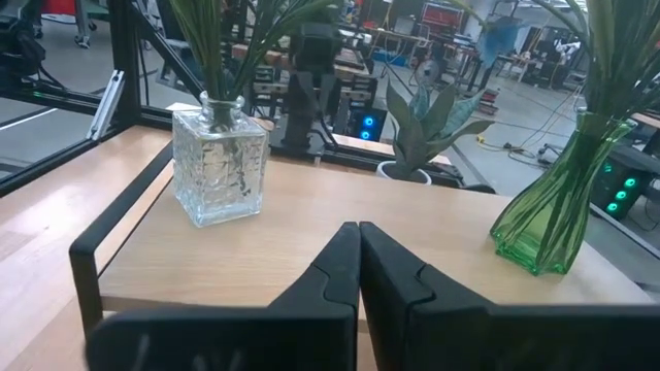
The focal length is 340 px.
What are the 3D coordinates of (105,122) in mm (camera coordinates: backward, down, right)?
(-640, -119, -430)

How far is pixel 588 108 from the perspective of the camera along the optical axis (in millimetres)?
236

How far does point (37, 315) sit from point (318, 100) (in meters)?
0.387

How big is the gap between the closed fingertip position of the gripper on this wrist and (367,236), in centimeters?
1.4

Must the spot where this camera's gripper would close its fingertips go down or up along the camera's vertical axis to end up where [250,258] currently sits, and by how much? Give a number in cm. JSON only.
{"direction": "down", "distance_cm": 3.1}

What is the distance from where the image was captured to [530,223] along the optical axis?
0.277 m

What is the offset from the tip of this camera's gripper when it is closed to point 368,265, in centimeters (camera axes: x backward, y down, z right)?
(2.0, 0.3, 0.0)

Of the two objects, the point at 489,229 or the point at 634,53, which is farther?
the point at 489,229

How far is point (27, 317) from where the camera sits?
0.307 m

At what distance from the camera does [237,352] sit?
0.035m

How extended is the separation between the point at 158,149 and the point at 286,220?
0.478m

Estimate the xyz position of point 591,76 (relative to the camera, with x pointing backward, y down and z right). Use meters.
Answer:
(-0.226, -0.073, 0.179)

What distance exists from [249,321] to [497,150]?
4.009m

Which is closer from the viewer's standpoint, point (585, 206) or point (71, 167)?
point (585, 206)

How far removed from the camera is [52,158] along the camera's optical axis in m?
0.536

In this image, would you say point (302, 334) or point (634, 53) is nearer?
point (302, 334)

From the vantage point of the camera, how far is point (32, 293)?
1.082ft

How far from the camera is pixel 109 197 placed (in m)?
0.485

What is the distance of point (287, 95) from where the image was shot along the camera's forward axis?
0.494 metres

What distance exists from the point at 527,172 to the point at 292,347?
12.122 feet

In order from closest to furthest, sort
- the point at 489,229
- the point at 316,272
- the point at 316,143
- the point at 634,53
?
the point at 316,272, the point at 634,53, the point at 489,229, the point at 316,143

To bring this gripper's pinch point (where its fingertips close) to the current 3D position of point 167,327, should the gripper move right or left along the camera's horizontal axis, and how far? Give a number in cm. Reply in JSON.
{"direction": "left", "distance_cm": 2.7}

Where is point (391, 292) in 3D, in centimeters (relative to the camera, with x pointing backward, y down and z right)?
(-7.3, 2.3, 1.3)

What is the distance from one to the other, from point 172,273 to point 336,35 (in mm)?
387

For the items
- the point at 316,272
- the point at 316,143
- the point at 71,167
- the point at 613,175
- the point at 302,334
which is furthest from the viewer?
the point at 613,175

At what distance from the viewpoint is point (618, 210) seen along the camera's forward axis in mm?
2513

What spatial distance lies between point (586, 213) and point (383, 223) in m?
0.160
